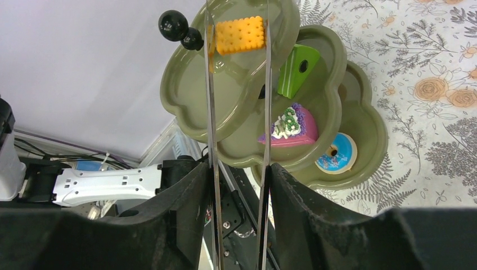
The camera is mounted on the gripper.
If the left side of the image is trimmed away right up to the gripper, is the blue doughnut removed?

no

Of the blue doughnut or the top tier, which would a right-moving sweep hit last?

the blue doughnut

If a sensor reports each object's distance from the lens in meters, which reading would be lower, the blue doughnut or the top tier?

the top tier

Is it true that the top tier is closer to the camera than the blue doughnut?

yes

